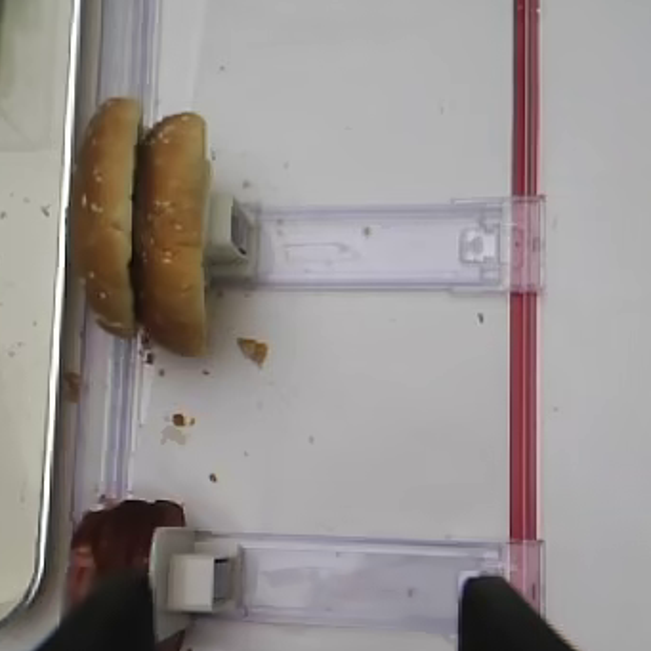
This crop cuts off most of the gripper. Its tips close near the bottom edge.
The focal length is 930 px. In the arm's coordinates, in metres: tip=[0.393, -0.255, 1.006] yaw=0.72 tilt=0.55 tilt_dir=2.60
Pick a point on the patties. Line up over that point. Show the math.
Patties: pixel (119, 546)
Where the gripper would land: (418, 565)
Error right in the picture ≈ -0.100 m
Error up in the picture ≈ 0.007 m
Picture right, in the arm's axes = (cos(yaw), sin(yaw)) = (cos(0.72), sin(0.72)) = (0.752, 0.659)
Picture up, in the arm's axes = (-sin(yaw), cos(yaw)) = (-0.659, 0.752)
Move = error right × picture right + error up × picture up = -0.100 × (0.752, 0.659) + 0.007 × (-0.659, 0.752) = (-0.080, -0.061) m
New position = tip + move = (0.393, -0.255) + (-0.080, -0.061) = (0.313, -0.316) m
Distance to move = √((-0.080)² + (-0.061)²) = 0.101 m
Lined up before the move (within 0.02 m)? 0.101 ≥ 0.02, so no
